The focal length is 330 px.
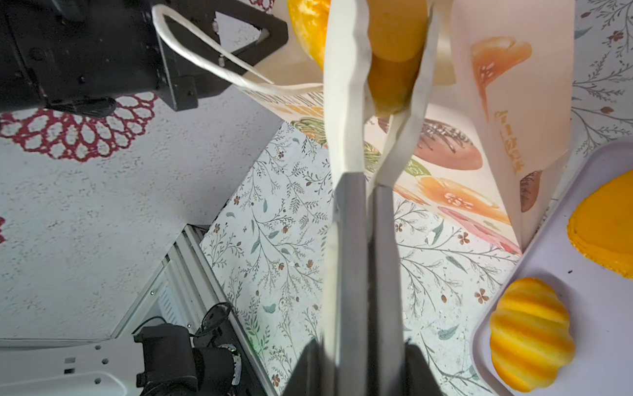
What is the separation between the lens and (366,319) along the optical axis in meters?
0.075

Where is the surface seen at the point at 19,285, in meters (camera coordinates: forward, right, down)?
(0.632, -0.482, 0.132)

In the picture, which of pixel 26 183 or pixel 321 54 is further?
pixel 26 183

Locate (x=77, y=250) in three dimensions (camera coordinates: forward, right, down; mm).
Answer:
(653, -411, 82)

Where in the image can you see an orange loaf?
(395, 11)

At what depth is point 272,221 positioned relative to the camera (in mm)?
587

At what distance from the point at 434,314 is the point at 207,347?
324 millimetres

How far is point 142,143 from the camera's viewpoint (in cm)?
61.9

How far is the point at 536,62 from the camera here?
0.574ft

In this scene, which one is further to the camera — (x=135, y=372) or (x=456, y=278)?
(x=135, y=372)

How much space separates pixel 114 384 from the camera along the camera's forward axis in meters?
0.379

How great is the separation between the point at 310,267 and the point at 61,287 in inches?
18.76

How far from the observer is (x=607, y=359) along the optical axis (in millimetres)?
259

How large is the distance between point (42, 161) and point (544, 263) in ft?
2.286

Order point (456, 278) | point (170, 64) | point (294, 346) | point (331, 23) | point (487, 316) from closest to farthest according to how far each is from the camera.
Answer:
point (331, 23) → point (170, 64) → point (487, 316) → point (456, 278) → point (294, 346)

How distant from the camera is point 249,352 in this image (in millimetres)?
517

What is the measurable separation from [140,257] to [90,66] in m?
0.604

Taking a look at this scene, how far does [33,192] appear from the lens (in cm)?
57.5
